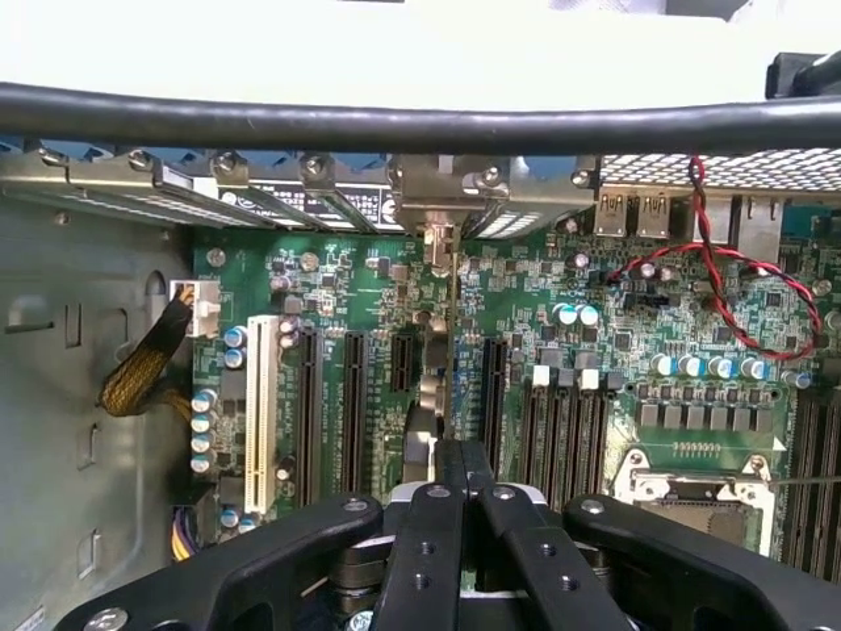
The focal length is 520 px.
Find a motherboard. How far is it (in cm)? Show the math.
Pixel: (355, 355)
Edges: (195, 392), (822, 398)
Size in the image = √((822 − 195)² + (398 − 392)²) = 627 px
Actual size ≈ 27.7 cm
Depth = focal length × actual size ÷ size in the image = 520 × 27.7 ÷ 627 = 23.0 cm
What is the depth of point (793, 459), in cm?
23.3
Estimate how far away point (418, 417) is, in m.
0.173
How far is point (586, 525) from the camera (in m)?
0.102
